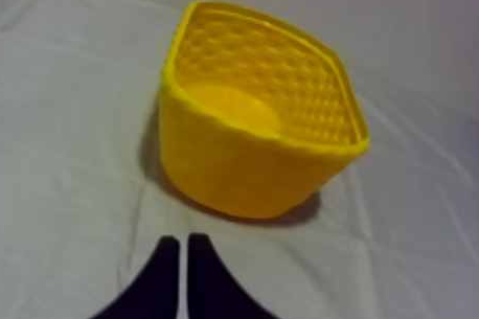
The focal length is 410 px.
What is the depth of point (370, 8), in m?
0.604
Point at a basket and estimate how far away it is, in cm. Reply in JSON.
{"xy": [272, 141], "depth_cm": 27.2}
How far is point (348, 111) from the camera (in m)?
0.366
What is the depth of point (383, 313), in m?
0.326
